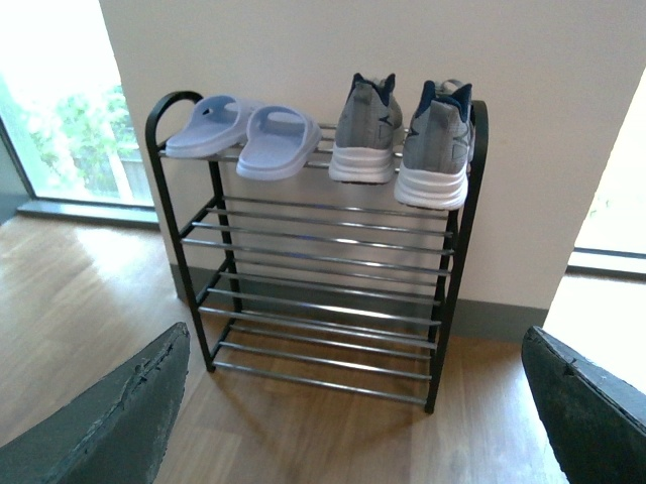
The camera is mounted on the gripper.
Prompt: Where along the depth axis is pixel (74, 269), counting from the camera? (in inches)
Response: About 49.5 in

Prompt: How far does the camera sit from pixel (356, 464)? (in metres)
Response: About 0.720 m

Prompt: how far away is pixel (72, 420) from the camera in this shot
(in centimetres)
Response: About 6.6 cm

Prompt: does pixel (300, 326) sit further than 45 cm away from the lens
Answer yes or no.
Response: Yes

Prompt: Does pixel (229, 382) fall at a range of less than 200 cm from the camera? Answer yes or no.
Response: Yes

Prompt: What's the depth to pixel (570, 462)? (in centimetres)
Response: About 8.2 cm

